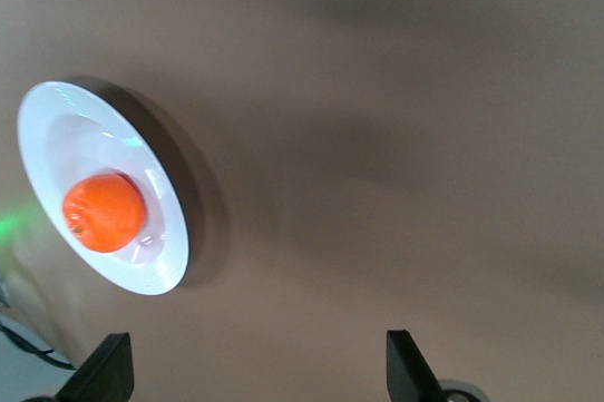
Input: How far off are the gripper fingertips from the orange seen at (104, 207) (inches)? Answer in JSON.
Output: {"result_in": 10.5}
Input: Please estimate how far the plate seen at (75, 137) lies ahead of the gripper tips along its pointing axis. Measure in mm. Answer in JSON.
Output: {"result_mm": 260}
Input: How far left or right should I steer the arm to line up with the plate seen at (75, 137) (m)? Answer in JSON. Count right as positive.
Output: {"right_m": -0.192}
